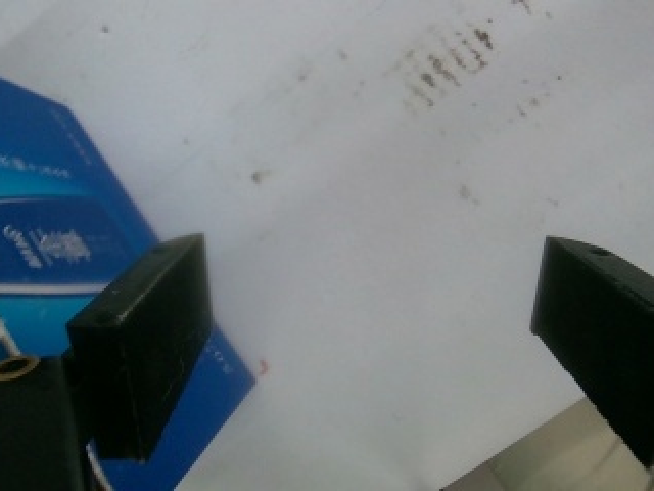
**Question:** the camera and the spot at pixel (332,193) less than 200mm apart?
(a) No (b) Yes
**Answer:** a

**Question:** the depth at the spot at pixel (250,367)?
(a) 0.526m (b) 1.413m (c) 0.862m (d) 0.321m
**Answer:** d

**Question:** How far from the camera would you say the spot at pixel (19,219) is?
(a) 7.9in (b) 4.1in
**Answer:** a

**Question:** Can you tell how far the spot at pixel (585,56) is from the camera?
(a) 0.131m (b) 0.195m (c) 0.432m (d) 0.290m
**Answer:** d

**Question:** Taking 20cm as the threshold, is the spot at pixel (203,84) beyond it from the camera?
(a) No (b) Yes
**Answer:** b

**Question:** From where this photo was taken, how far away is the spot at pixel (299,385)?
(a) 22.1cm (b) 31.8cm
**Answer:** b

